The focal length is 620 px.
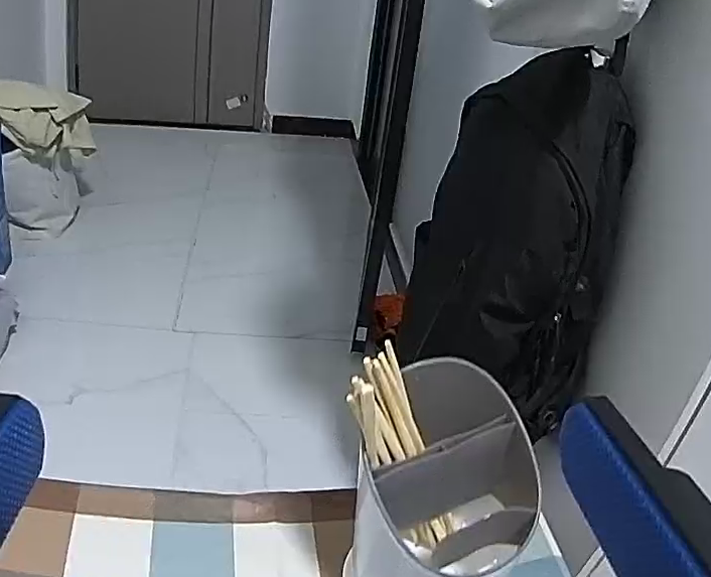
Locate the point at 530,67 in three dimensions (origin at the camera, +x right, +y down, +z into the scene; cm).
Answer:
(19.1, -23.1, 61.6)

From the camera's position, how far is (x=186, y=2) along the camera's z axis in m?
2.246

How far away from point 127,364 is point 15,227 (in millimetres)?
675

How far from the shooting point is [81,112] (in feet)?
4.882

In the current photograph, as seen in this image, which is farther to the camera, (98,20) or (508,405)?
(98,20)

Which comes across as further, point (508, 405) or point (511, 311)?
point (511, 311)

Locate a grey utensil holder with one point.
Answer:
(442, 514)

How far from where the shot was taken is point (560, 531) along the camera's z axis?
0.679m

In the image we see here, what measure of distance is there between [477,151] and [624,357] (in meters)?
0.265

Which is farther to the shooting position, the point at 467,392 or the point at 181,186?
the point at 181,186

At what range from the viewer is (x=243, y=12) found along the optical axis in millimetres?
2298

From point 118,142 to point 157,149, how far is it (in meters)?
0.175

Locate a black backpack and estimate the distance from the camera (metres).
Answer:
(533,232), 0.551 metres

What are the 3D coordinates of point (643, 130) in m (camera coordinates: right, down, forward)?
(0.288, -0.150, 0.556)

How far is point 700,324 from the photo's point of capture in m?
0.475

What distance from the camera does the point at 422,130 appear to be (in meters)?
1.374

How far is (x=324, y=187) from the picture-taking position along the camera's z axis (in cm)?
210.7

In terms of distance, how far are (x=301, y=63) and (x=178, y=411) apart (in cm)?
176.3

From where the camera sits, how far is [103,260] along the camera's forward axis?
60.10 inches
